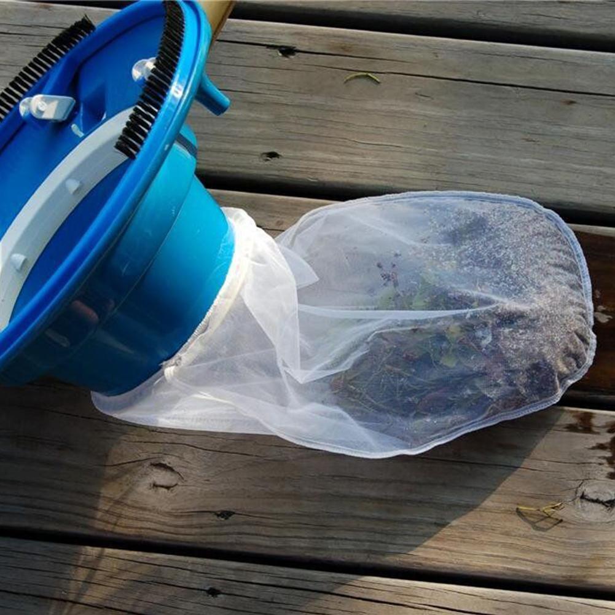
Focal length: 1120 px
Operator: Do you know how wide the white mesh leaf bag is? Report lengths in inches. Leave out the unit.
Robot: 8.1
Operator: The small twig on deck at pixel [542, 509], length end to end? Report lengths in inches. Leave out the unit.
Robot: 1.5
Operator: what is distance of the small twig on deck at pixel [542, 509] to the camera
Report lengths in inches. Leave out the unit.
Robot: 36.8
